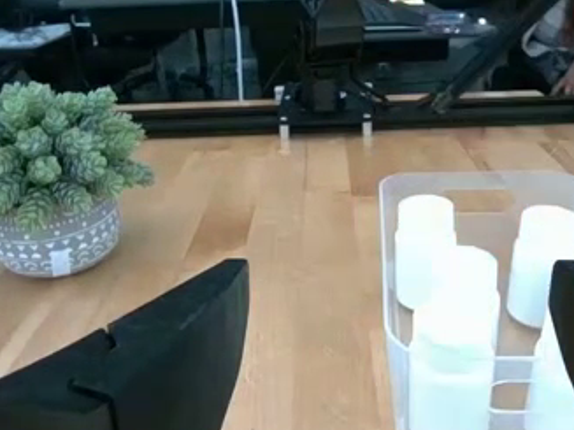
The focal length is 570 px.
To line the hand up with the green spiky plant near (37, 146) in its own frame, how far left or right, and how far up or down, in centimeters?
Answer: 22.5 centimeters to the left, 4.8 centimeters down
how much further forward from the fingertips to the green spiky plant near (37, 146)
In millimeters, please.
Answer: 273 millimeters
